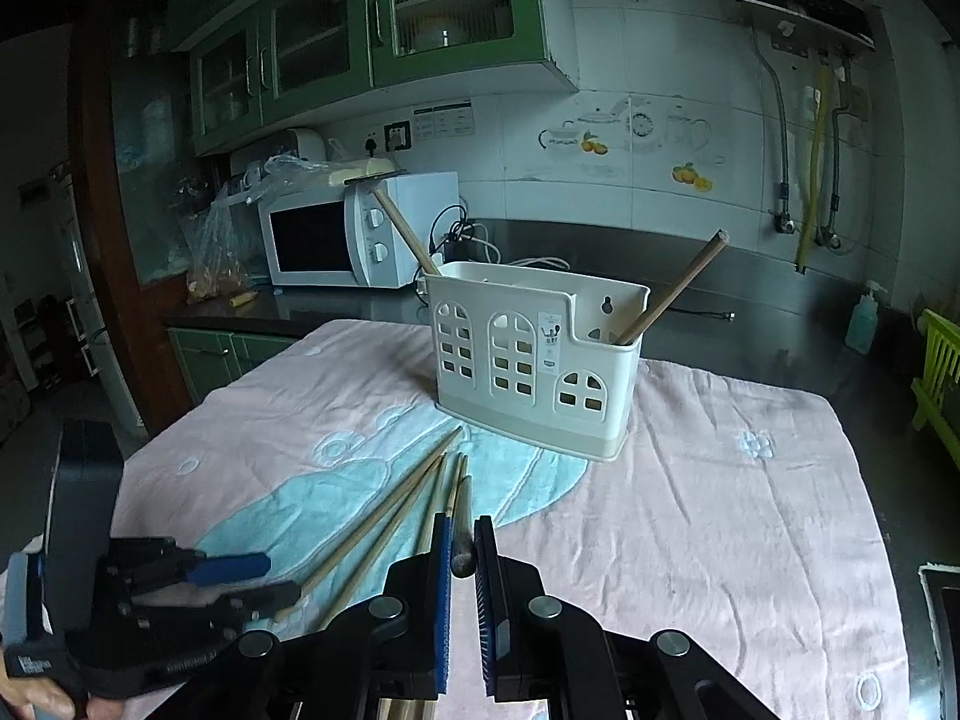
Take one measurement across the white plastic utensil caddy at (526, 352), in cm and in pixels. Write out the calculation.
Actual size: about 15.5 cm
Edges: (512, 437), (540, 270)
Size in the image = sqrt((540 - 512)^2 + (437 - 270)^2) = 169 px
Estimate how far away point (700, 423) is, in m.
0.379
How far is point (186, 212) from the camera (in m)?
1.076
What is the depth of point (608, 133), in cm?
76.4
